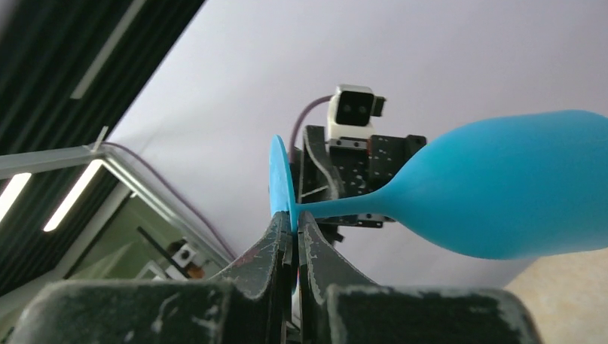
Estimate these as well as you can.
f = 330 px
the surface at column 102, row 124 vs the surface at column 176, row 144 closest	surface at column 176, row 144
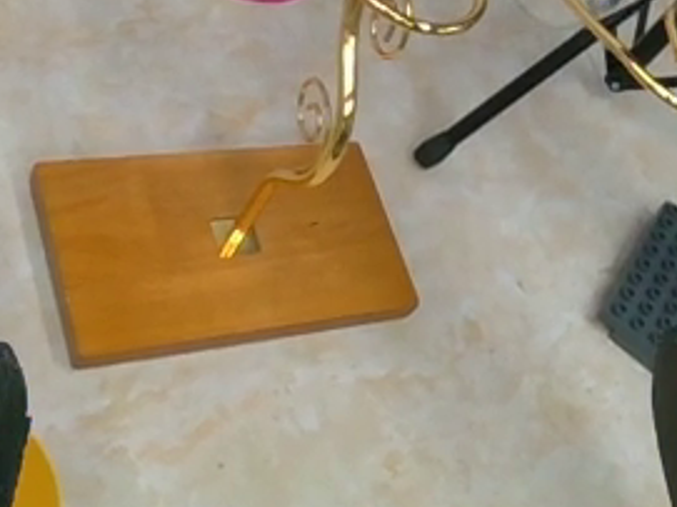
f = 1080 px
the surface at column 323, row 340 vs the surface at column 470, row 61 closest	surface at column 323, row 340
